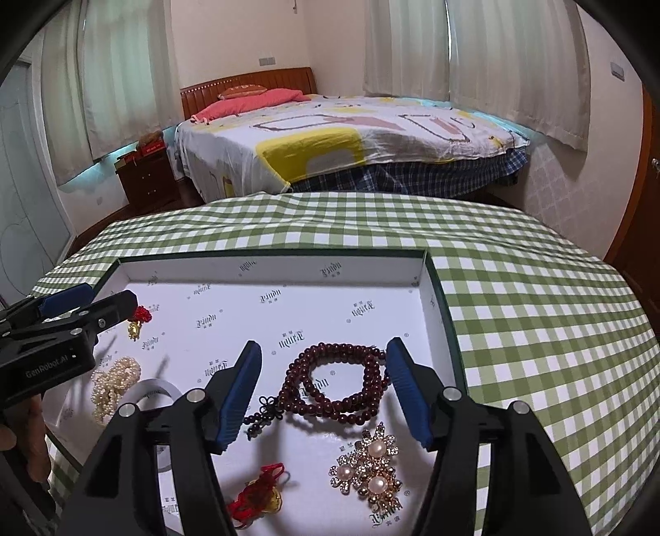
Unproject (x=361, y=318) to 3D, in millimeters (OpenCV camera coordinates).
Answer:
(30, 27, 187)

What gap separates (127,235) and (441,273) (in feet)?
1.51

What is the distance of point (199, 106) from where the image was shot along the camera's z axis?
5.440ft

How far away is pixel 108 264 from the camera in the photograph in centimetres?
28.6

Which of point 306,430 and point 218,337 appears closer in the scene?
point 306,430

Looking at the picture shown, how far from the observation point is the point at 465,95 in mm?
1005

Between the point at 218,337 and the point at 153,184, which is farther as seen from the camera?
the point at 153,184

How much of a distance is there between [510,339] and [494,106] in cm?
147.5

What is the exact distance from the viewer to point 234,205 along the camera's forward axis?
36.8 centimetres

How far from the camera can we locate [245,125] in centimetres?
63.4

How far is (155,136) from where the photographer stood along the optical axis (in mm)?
1444

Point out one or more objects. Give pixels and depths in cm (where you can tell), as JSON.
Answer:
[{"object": "dark red bead string", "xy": [335, 406]}, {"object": "tray floor", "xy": [258, 313], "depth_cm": 19.9}]

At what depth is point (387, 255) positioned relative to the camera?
7.59 inches

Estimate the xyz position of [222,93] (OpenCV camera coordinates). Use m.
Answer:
(-0.849, -1.623, 1.596)

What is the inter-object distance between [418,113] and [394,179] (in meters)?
0.57

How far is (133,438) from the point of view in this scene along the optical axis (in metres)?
0.05

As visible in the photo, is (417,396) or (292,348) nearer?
(417,396)

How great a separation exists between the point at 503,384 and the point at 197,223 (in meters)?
0.40
